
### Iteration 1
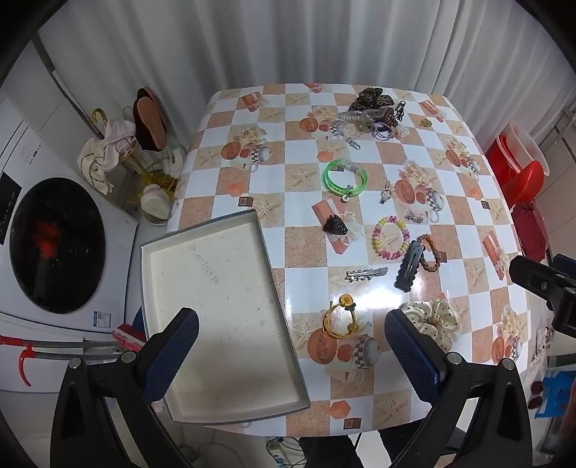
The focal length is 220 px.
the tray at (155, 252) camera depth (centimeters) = 34.2
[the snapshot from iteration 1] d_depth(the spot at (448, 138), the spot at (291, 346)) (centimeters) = 13.8

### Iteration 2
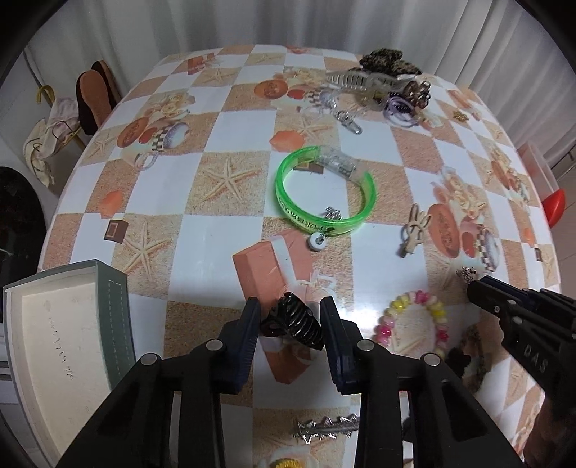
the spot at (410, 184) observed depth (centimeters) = 18.0
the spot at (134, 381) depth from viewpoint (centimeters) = 5.1
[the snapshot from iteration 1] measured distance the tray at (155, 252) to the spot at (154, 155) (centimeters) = 92.1
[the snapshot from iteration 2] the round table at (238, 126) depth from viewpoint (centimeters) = 19.5
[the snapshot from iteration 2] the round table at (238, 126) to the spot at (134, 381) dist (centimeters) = 21.9
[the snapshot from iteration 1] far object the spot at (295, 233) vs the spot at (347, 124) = spot at (347, 124)
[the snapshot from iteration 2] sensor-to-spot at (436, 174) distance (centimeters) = 18.9
